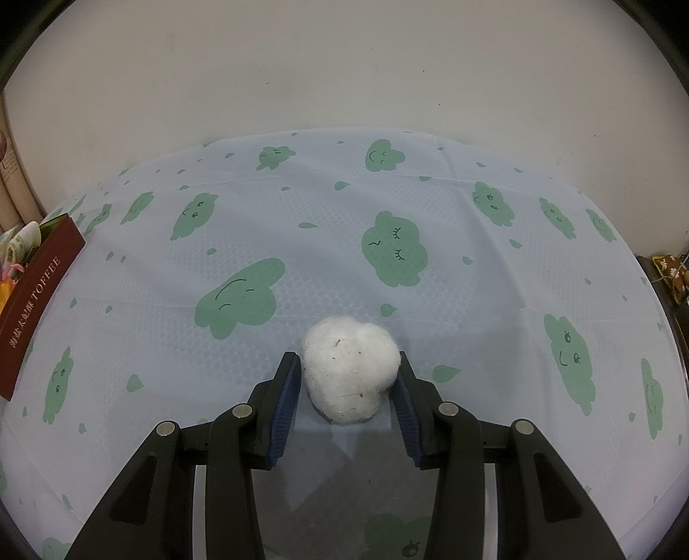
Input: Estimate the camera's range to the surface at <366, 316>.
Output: It's roughly 0.142 metres from the lens.
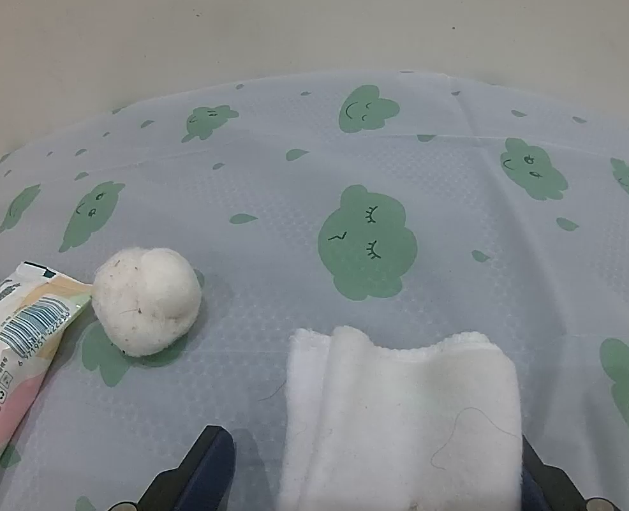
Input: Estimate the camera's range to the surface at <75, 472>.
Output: It's roughly 0.109 metres from the lens.
